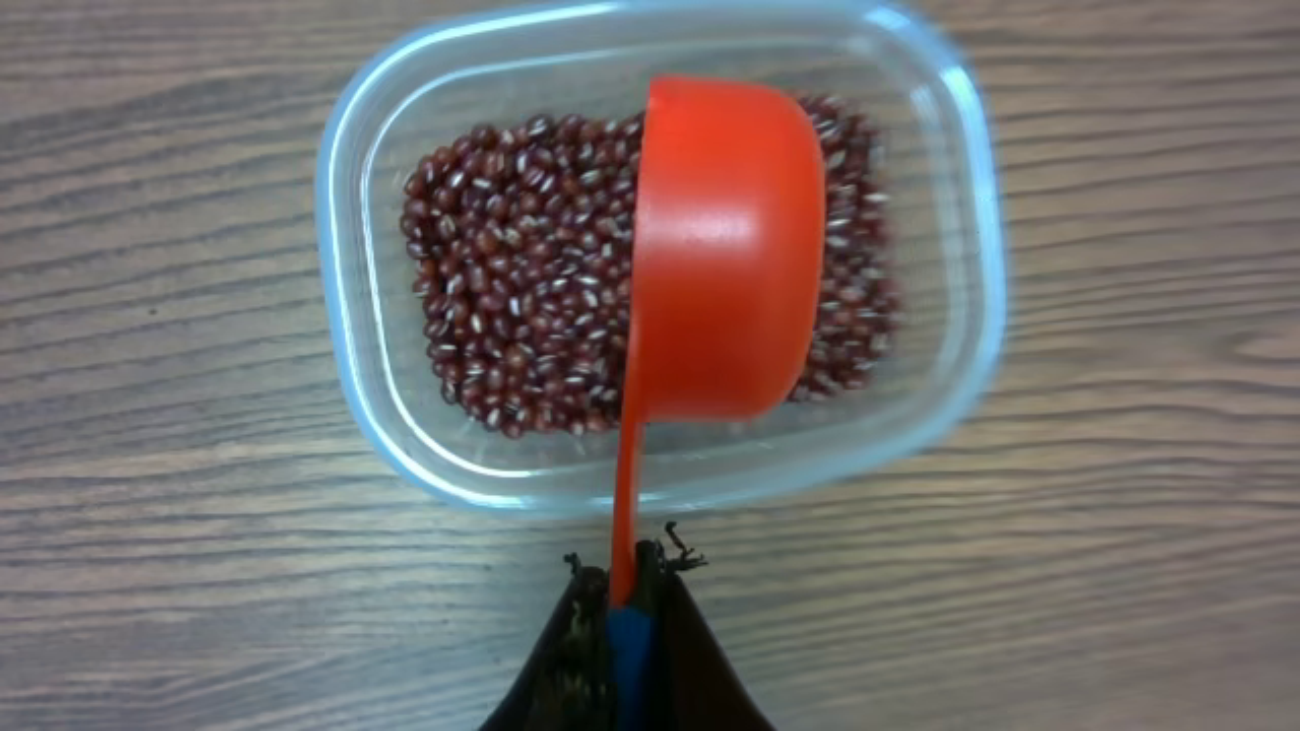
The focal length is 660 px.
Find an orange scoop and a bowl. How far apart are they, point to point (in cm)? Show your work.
Orange scoop: pixel (734, 175), depth ≈ 9.8 cm
Bowl: pixel (453, 61), depth ≈ 14.8 cm
Gap in the image plane ≈ 6.9 cm
Depth gap = 14.8 - 9.8 = 5.0 cm
Distance = √(gap in the image plane² + depth gap²) = √(6.9² + 5.0²) = 8.5 cm
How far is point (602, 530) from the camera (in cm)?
22.2
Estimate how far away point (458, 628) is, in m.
0.218
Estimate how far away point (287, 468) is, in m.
0.214
